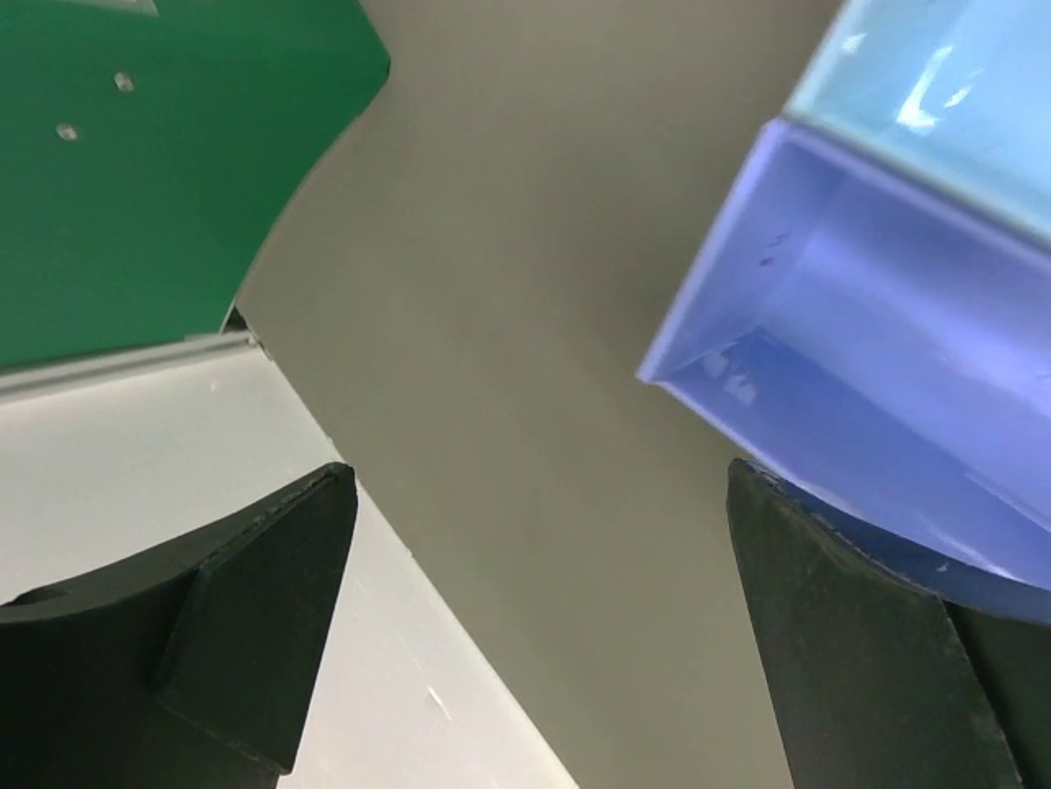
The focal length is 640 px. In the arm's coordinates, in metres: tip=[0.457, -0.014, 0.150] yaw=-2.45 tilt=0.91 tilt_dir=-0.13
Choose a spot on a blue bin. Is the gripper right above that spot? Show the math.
Blue bin: at (856, 327)
Spot straight below the gripper: (760, 382)
Offset right in the image ≈ 0.032 m
Offset up in the image ≈ 0.023 m
Image right, in the arm's axes = (cos(yaw), sin(yaw)) = (cos(-2.45), sin(-2.45)) = (-0.770, -0.638)
Image up, in the arm's axes = (-sin(yaw), cos(yaw)) = (0.638, -0.770)
Move = offset right × image right + offset up × image up = 0.032 × (-0.770, -0.638) + 0.023 × (0.638, -0.770) = (-0.010, -0.038) m
Target = tip + move = (0.457, -0.014) + (-0.010, -0.038) = (0.447, -0.052) m
Distance to move = √((-0.010)² + (-0.038)²) = 0.039 m
Lined up (within 0.02 m)? 0.039 ≥ 0.02, so no
